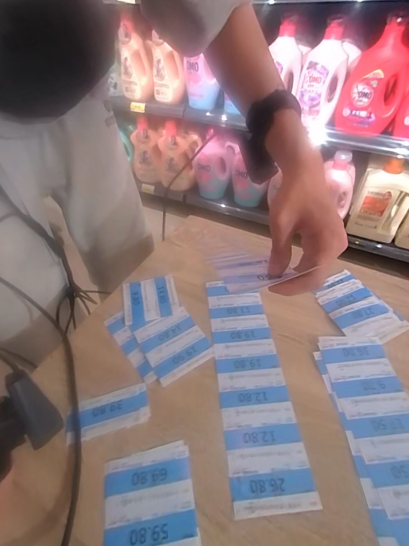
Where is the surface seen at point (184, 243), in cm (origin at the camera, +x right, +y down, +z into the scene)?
(-3.7, -5.6, 50.1)

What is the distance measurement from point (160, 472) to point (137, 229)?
16.08 inches

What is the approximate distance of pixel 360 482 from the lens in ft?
0.850

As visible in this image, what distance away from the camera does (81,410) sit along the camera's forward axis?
1.002ft

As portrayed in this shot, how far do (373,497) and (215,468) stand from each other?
0.147 m

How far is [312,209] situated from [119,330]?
290 mm

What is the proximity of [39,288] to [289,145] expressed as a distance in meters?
0.458

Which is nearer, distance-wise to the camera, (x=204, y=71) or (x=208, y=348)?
(x=208, y=348)

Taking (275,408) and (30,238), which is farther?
(30,238)

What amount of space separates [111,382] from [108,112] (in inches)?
15.84

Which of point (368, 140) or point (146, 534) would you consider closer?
point (146, 534)

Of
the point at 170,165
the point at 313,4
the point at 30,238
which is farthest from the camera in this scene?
the point at 170,165

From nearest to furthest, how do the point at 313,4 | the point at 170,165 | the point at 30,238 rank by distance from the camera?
the point at 30,238 → the point at 313,4 → the point at 170,165

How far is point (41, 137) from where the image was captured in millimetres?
388

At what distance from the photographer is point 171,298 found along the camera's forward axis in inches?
16.15

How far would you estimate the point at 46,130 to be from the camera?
386 mm

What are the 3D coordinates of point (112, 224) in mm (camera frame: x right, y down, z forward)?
(-178, -95, 522)

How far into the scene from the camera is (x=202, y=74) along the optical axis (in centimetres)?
107.8

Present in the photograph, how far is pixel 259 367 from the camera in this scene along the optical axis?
339 mm

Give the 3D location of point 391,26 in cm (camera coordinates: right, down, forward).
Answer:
(57.5, -75.8, 81.1)

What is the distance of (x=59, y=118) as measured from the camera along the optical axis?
0.380 m

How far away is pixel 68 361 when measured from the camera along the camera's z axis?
345 mm

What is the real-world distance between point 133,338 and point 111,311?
6.1cm
